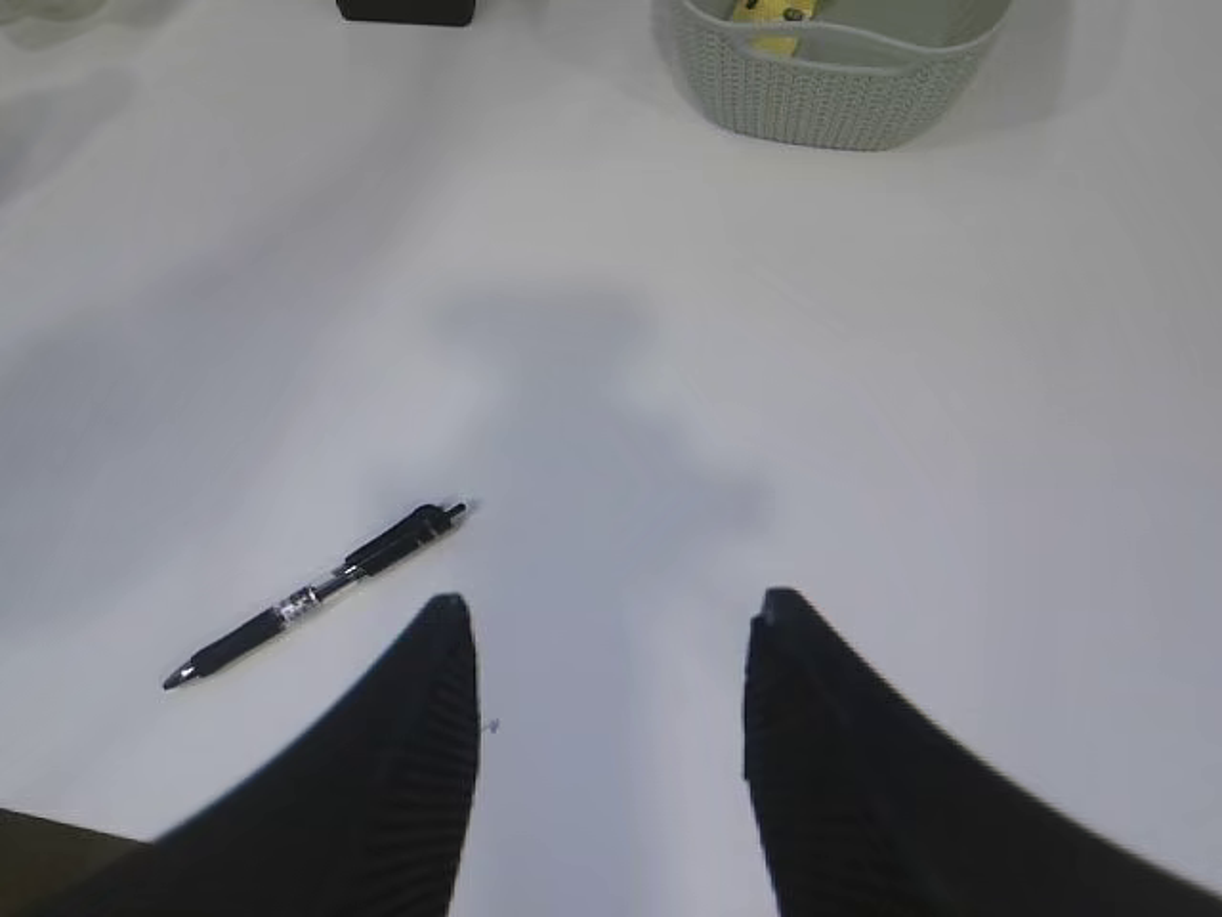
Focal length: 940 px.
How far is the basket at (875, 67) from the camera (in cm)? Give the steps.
Actual size ≈ 12.9 cm
Edge pixels: (686, 75), (972, 75)
Size in the image = 972 - 686 = 286 px
Depth = focal length · actual size / size in the image = 940 · 12.9 / 286 = 42.4 cm
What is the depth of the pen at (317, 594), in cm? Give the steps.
Actual size ≈ 14.6 cm
Edge pixels: (173, 688), (458, 503)
Size in the image = √((458 - 173)² + (688 - 503)²) = 340 px
Depth = focal length · actual size / size in the image = 940 · 14.6 / 340 = 40.4 cm
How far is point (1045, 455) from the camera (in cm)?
42.1
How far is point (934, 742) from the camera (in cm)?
8.4
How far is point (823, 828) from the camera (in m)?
0.087
